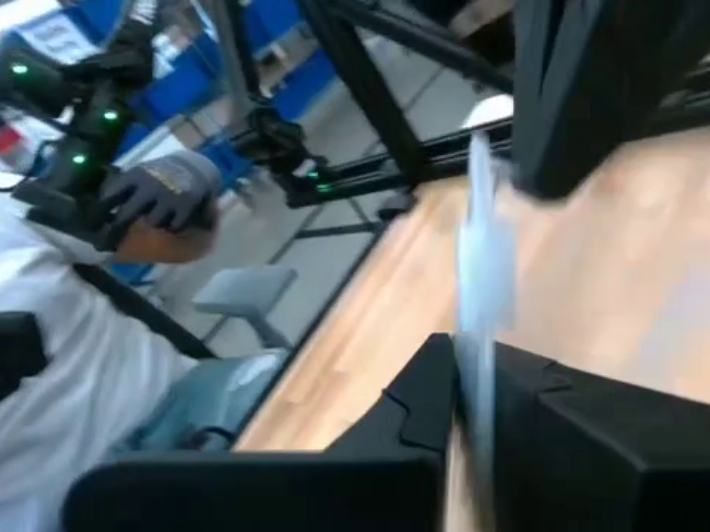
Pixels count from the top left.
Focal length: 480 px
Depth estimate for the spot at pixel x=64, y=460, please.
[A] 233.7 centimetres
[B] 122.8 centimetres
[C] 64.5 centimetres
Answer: C
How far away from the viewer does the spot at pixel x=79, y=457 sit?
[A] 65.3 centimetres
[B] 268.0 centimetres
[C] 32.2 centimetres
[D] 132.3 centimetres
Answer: A
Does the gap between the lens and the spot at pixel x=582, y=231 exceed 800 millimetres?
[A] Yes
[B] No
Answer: B
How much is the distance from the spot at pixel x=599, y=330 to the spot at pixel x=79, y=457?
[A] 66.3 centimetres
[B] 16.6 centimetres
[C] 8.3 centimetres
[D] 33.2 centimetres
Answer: A
